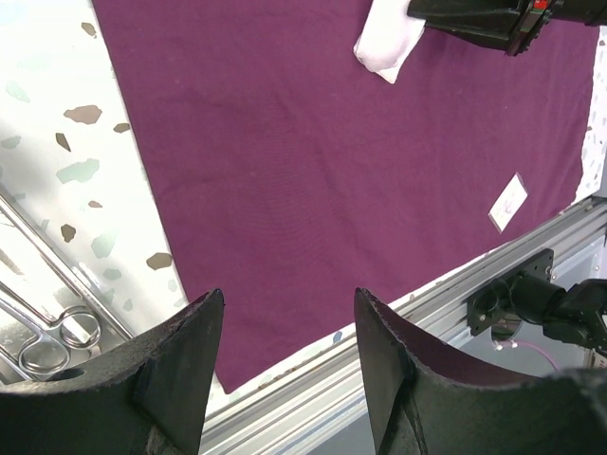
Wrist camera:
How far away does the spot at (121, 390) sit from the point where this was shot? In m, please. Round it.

0.06m

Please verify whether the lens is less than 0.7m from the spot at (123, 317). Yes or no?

yes

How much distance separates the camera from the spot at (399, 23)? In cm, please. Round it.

30cm

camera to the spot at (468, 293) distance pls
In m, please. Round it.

0.53m

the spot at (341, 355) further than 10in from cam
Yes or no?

yes

